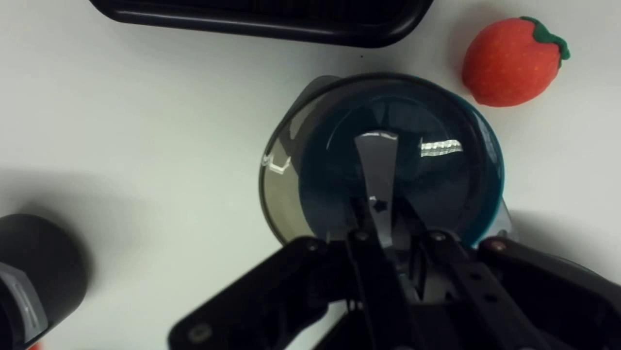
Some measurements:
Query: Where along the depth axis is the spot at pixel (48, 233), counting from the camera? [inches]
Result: 12.4 in.
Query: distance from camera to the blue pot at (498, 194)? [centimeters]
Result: 18.0 cm.
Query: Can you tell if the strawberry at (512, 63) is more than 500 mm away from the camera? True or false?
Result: False.
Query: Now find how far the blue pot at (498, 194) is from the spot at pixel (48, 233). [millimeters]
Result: 356 mm.
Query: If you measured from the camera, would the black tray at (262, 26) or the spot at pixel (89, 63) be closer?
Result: The black tray at (262, 26).
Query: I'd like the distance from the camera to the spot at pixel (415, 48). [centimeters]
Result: 25.6 cm.
